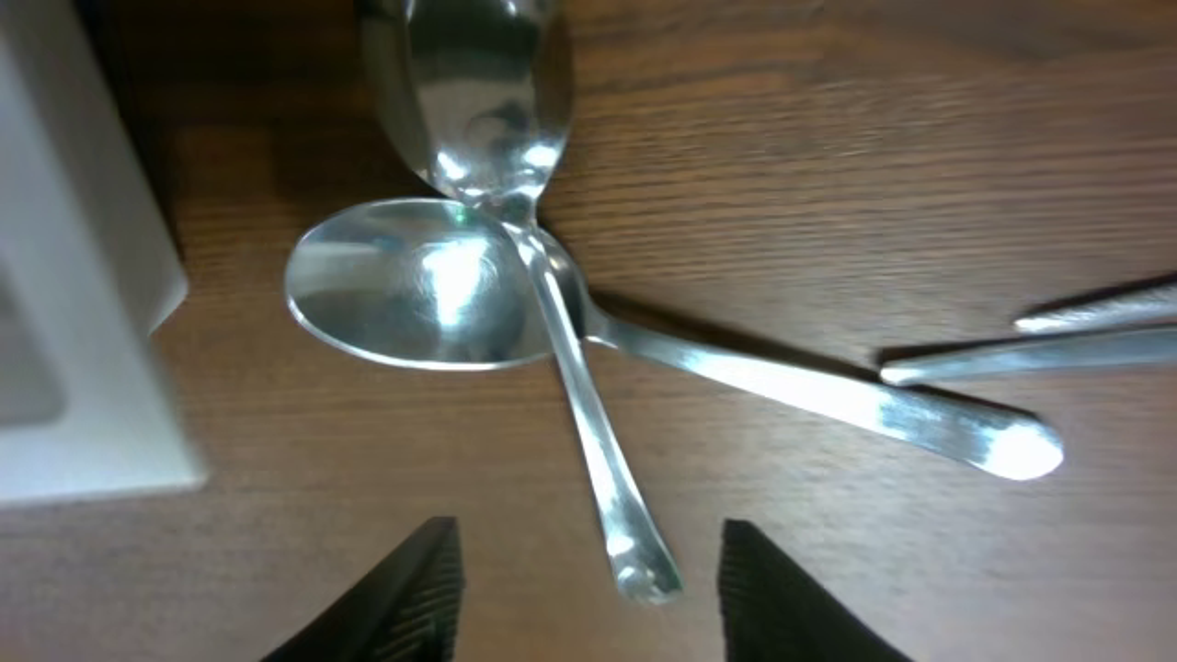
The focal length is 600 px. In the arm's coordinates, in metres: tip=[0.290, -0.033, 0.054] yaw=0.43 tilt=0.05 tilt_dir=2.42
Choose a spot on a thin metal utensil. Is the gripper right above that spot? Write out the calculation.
Thin metal utensil: pixel (468, 57)
Where the gripper would land: (589, 377)
Offset right in the image ~ -0.024 m
Offset up in the image ~ 0.073 m
Image right, in the arm's axes = (cos(yaw), sin(yaw)) = (cos(0.43), sin(0.43)) = (0.909, 0.417)
Image up, in the arm's axes = (-sin(yaw), cos(yaw)) = (-0.417, 0.909)
Move = offset right * image right + offset up * image up = -0.024 * (0.909, 0.417) + 0.073 * (-0.417, 0.909) = (-0.052, 0.056) m
Goal = tip + move = (0.290, -0.033) + (-0.052, 0.056) = (0.238, 0.023) m
Distance to move = sqrt((-0.052)**2 + 0.056**2) = 0.076 m
Lined up (within 0.02 m)? 0.076 >= 0.02, so no
